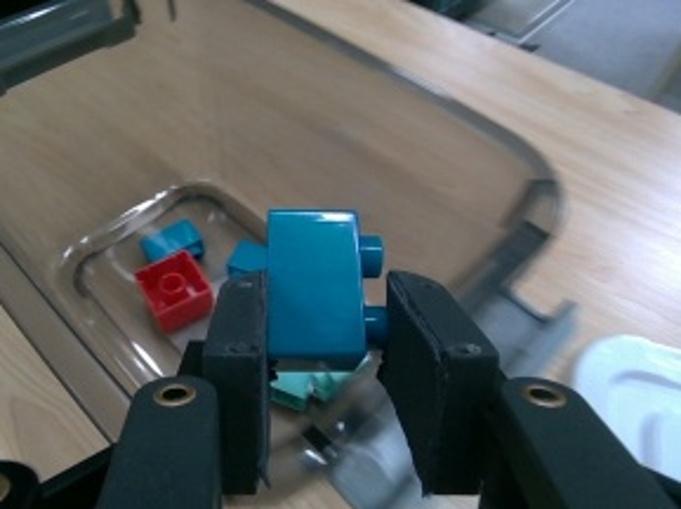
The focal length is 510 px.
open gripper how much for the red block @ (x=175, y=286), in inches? 1.3 inches
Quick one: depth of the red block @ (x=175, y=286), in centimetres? 27.5 centimetres
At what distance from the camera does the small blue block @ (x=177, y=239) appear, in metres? 0.291 metres
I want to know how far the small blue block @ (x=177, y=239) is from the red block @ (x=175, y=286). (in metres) 0.031 metres
